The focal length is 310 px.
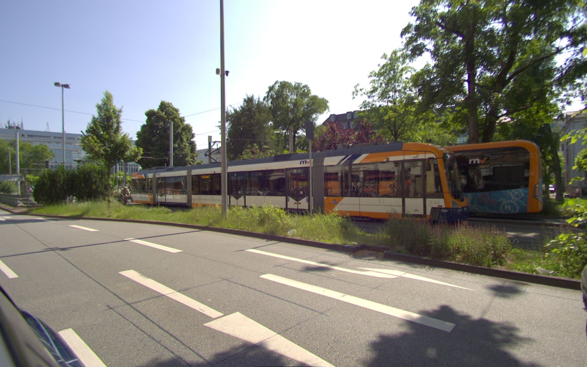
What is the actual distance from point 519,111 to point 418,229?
17990 millimetres

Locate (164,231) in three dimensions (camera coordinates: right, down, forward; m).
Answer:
(-4.49, 1.72, 11.00)

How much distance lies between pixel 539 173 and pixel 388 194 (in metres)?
5.86

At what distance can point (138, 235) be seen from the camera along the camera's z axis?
10245 mm

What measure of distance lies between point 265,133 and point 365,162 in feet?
70.8

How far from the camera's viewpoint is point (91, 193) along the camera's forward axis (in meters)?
22.3

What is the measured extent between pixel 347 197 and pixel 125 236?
887 centimetres

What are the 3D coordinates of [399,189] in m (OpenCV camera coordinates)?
(5.07, 0.32, 14.04)

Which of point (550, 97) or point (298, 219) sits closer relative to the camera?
point (298, 219)

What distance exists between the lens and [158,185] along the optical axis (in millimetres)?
26819

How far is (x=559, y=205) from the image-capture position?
38.3 ft

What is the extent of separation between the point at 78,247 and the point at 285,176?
10062 millimetres

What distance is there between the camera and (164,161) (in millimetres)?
47899

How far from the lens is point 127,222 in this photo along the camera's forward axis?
14.5 meters

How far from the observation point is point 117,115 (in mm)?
19096

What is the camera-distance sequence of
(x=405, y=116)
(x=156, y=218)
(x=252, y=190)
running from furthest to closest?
(x=405, y=116) > (x=252, y=190) > (x=156, y=218)

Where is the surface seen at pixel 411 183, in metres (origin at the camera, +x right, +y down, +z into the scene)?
(4.78, 0.04, 11.89)

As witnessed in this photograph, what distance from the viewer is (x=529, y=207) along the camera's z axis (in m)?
12.3

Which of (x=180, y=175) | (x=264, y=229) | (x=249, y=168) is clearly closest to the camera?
(x=264, y=229)

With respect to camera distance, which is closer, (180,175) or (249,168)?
(249,168)

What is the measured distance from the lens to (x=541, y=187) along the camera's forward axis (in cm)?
1199

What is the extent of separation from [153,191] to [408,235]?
25.2 m

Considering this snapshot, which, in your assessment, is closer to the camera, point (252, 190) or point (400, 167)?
point (400, 167)
